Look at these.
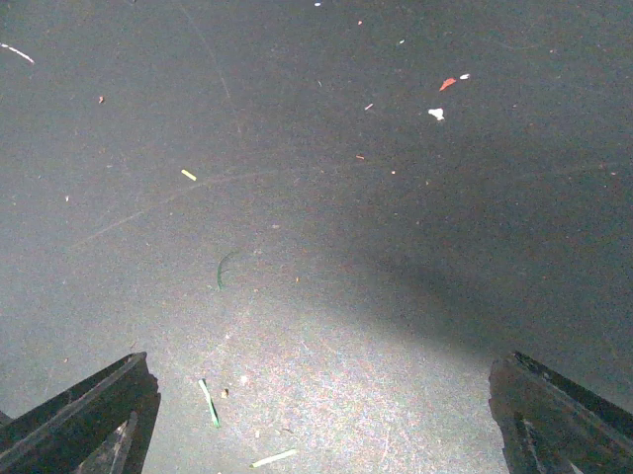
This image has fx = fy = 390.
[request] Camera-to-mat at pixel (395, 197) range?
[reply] About 16.4 centimetres.
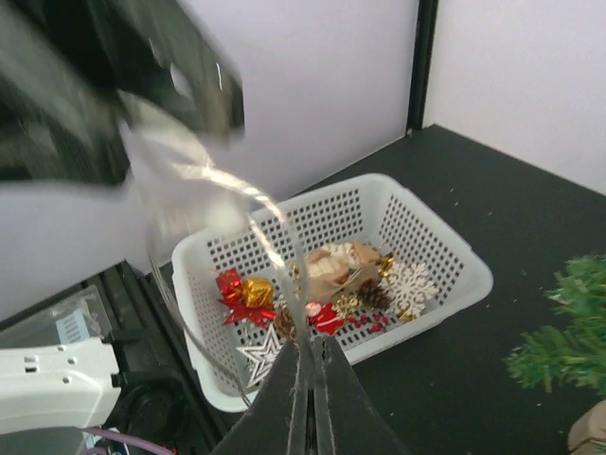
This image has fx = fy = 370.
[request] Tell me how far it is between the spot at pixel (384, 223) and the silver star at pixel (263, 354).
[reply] About 27.5 centimetres.
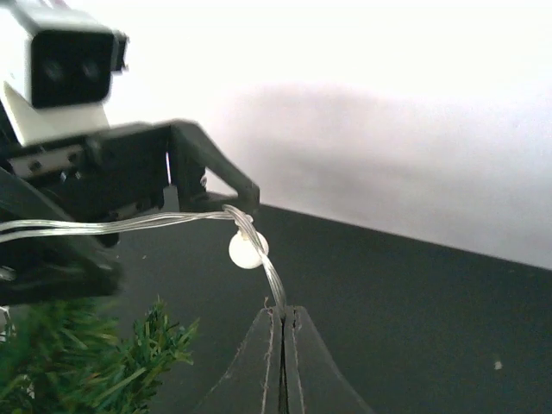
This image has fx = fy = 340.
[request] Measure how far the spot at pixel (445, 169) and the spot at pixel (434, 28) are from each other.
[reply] About 15.2 centimetres.
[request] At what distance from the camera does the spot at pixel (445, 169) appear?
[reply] About 38.2 centimetres.
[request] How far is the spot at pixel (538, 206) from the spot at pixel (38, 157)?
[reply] About 44.2 centimetres.
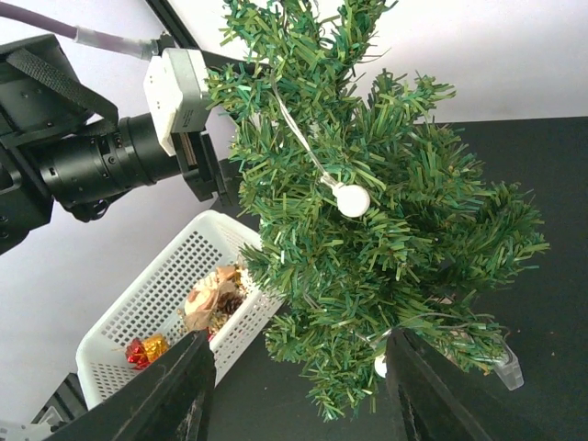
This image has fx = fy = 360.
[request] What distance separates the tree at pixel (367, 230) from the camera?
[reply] About 21.6 centimetres.
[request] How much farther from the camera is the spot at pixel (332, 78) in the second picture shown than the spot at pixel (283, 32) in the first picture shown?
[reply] 52.9 centimetres.
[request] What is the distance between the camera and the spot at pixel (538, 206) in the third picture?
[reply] About 35.3 centimetres.
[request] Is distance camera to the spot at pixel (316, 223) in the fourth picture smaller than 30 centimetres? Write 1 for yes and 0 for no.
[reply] 1
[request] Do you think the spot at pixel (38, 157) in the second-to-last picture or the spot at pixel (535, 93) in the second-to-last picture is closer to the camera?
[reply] The spot at pixel (38, 157) in the second-to-last picture.
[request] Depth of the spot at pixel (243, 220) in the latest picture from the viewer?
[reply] About 80.6 centimetres.
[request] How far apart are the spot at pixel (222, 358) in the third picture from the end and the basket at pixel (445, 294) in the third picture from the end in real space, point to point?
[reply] About 30.1 centimetres.
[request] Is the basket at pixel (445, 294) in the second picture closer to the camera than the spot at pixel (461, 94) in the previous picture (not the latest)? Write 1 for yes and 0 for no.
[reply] 0
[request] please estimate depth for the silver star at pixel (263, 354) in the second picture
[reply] About 48.5 centimetres.
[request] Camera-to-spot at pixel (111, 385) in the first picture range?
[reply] About 7.5 centimetres.
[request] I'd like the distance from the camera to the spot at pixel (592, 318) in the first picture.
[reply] About 13.7 centimetres.
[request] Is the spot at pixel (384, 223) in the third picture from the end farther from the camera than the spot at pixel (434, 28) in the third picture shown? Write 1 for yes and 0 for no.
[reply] 1
